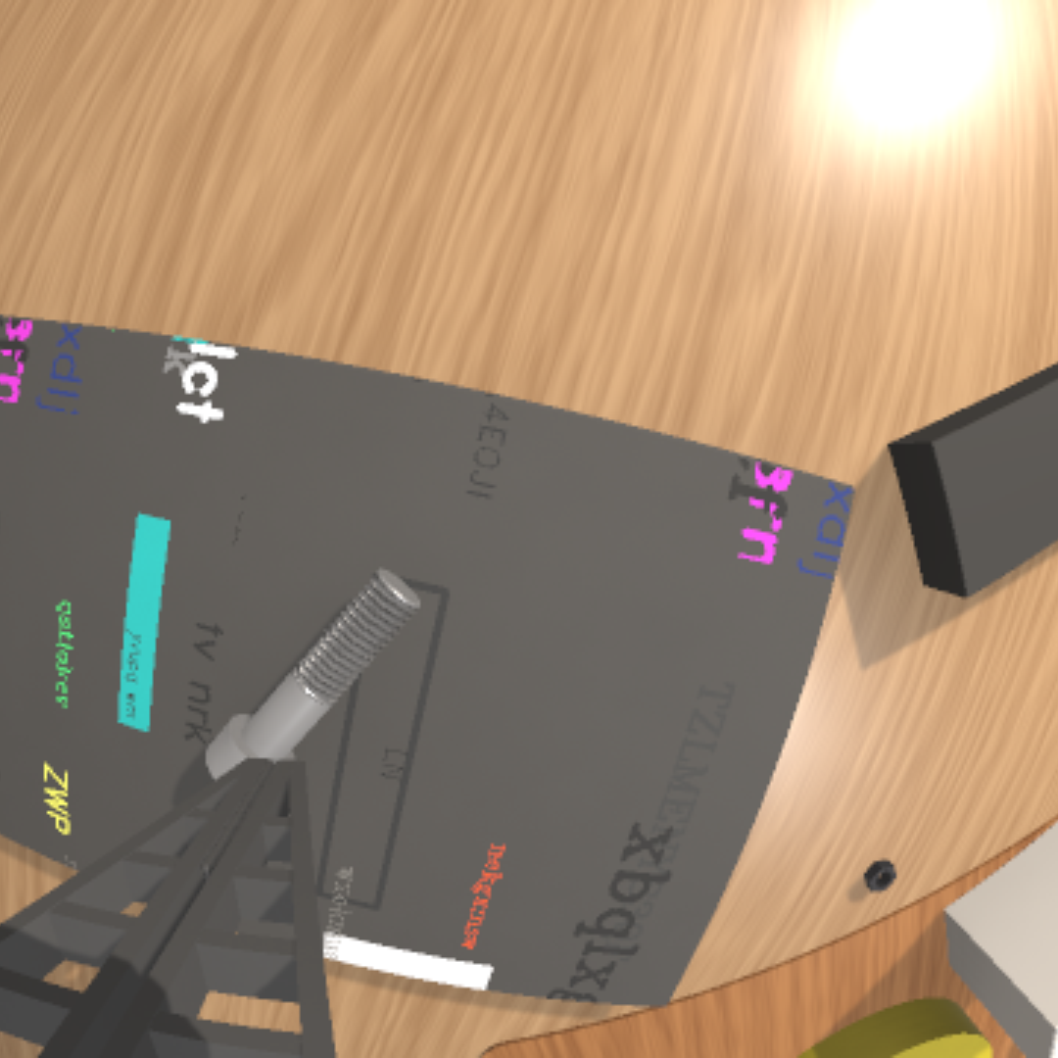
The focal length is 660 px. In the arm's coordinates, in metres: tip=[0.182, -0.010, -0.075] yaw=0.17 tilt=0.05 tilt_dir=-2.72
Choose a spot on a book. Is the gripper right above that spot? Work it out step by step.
Book: at (489, 721)
Where the gripper would land: (307, 728)
Offset right in the picture ≈ 0.039 m
Offset up in the picture ≈ -0.002 m
Picture right, in the arm's axes = (cos(yaw), sin(yaw)) = (cos(0.17), sin(0.17)) = (0.986, 0.169)
Picture up, in the arm's axes = (-sin(yaw), cos(yaw)) = (-0.169, 0.986)
Move = offset right * picture right + offset up * picture up = 0.039 * (0.986, 0.169) + (-0.002) * (-0.169, 0.986) = (0.039, 0.005) m
New position = tip + move = (0.182, -0.010) + (0.039, 0.005) = (0.221, -0.005) m
Distance to move = sqrt(0.039^2 + 0.005^2) = 0.039 m
Lined up (within 0.02 m)? 0.039 >= 0.02, so no
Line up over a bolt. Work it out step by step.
Bolt: at (315, 677)
Where the gripper would land: (307, 728)
Offset right in the picture ≈ 0.003 m
Offset up in the picture ≈ 0.013 m
Picture right, in the arm's axes = (cos(yaw), sin(yaw)) = (cos(0.17), sin(0.17)) = (0.986, 0.169)
Picture up, in the arm's axes = (-sin(yaw), cos(yaw)) = (-0.169, 0.986)
Move = offset right * picture right + offset up * picture up = 0.003 * (0.986, 0.169) + 0.013 * (-0.169, 0.986) = (0.001, 0.013) m
New position = tip + move = (0.182, -0.010) + (0.001, 0.013) = (0.183, 0.003) m
Distance to move = sqrt(0.001^2 + 0.013^2) = 0.013 m
Lined up already (within 0.02 m)? 0.013 < 0.02, so yes
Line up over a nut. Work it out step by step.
Nut: at (880, 877)
Where the gripper would land: (307, 728)
Offset right in the picture ≈ 0.169 m
Offset up in the picture ≈ -0.073 m
Picture right, in the arm's axes = (cos(yaw), sin(yaw)) = (cos(0.17), sin(0.17)) = (0.986, 0.169)
Picture up, in the arm's axes = (-sin(yaw), cos(yaw)) = (-0.169, 0.986)
Move = offset right * picture right + offset up * picture up = 0.169 * (0.986, 0.169) + (-0.073) * (-0.169, 0.986) = (0.179, -0.043) m
New position = tip + move = (0.182, -0.010) + (0.179, -0.043) = (0.361, -0.053) m
Distance to move = sqrt(0.179^2 + (-0.043)^2) = 0.184 m
Lined up already (within 0.02 m)? 0.184 >= 0.02, so no
